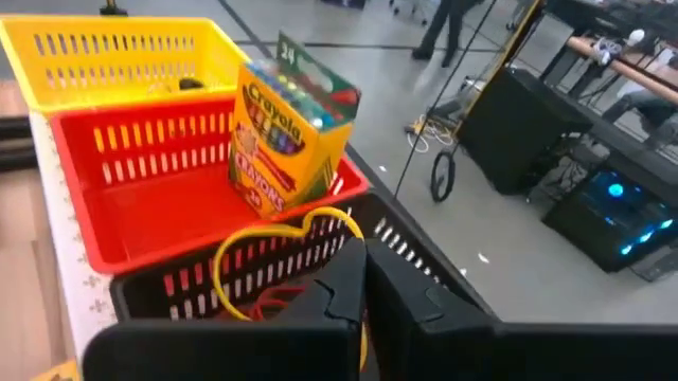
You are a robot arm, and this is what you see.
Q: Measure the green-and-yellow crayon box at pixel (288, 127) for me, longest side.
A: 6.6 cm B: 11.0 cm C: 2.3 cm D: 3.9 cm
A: B
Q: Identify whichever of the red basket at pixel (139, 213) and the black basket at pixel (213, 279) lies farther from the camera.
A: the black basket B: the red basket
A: B
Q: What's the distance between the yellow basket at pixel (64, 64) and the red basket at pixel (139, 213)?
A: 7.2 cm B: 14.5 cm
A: B
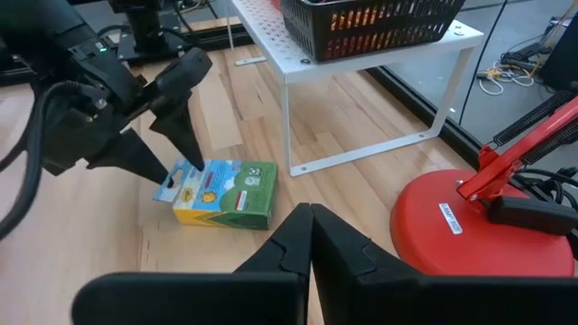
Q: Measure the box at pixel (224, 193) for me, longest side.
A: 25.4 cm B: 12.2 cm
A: B
